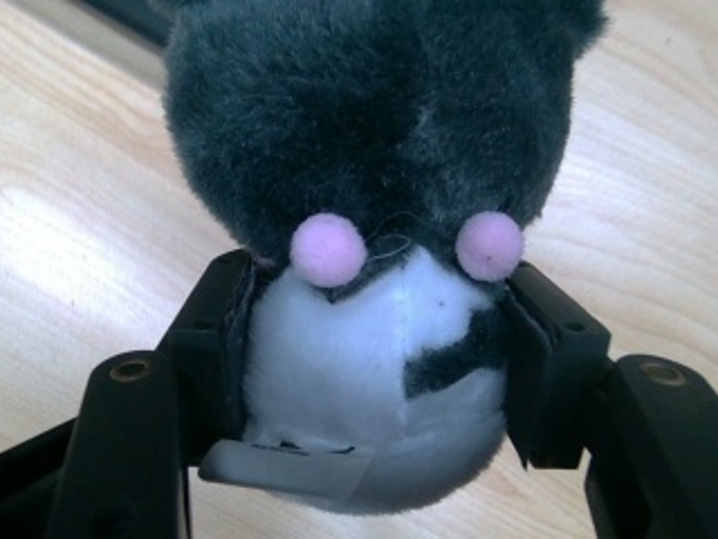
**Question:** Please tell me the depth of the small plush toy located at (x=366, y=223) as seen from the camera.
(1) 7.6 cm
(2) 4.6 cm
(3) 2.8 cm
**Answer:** 1

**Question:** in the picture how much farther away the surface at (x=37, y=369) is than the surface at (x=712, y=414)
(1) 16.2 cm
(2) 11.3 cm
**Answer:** 1

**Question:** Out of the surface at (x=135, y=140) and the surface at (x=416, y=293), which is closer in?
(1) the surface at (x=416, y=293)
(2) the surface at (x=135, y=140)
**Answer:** 1

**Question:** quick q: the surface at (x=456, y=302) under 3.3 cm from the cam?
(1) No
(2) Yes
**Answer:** 1

